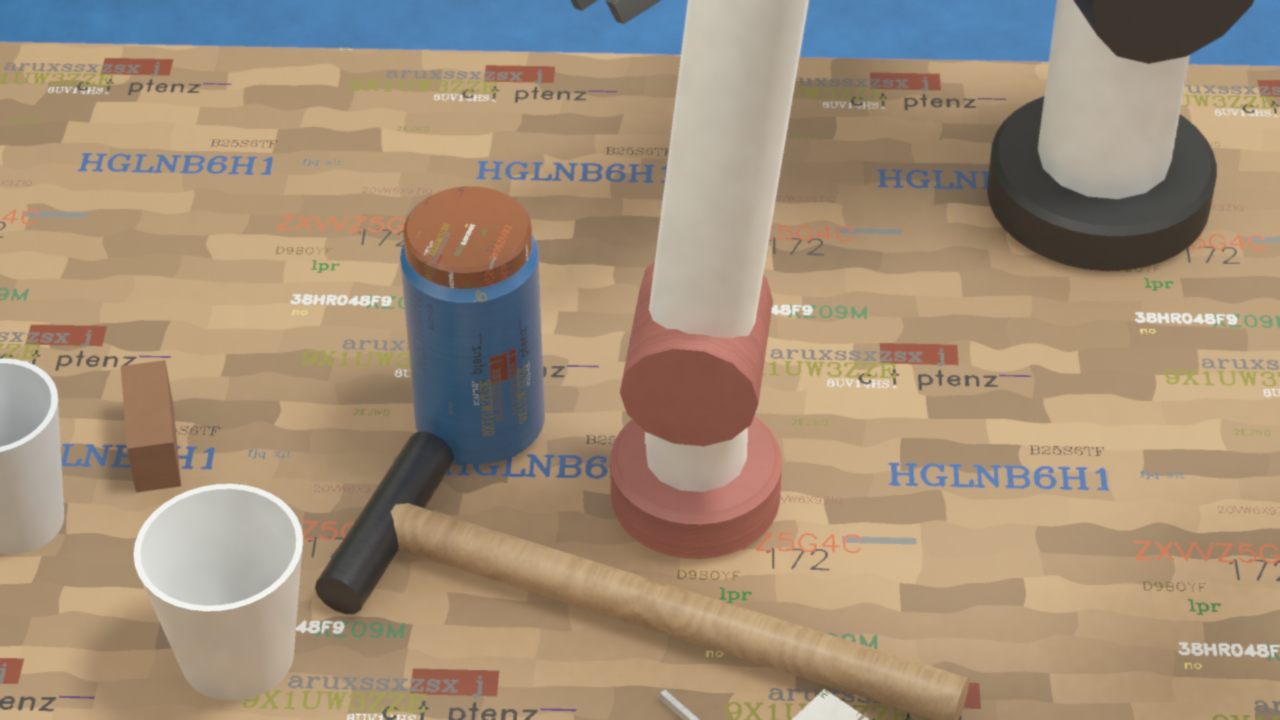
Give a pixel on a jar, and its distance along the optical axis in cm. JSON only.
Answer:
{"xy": [474, 322], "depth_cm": 139.1}

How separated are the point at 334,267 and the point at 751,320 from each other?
336 millimetres

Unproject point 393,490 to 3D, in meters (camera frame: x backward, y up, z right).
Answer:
(-1.425, -0.068, -0.128)

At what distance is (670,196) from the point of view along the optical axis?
128.8cm

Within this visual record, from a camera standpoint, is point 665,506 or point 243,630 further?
point 665,506

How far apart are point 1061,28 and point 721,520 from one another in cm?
34.8

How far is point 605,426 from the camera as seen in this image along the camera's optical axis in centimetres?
149.4

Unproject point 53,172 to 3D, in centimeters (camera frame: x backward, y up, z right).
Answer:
(-164.5, 11.3, -35.3)

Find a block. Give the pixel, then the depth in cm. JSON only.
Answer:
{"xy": [150, 426], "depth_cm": 144.8}

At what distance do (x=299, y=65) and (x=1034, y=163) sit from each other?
0.465m

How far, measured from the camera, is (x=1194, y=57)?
3045 mm

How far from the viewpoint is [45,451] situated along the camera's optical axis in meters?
1.386

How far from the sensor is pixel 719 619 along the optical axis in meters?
1.365

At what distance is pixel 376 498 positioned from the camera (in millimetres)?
1424

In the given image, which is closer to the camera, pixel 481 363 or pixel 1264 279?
pixel 481 363

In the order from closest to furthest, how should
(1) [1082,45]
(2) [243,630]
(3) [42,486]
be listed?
(2) [243,630], (3) [42,486], (1) [1082,45]

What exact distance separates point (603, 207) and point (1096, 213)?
0.946 ft

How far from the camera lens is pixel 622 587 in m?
1.380

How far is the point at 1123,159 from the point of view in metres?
1.549
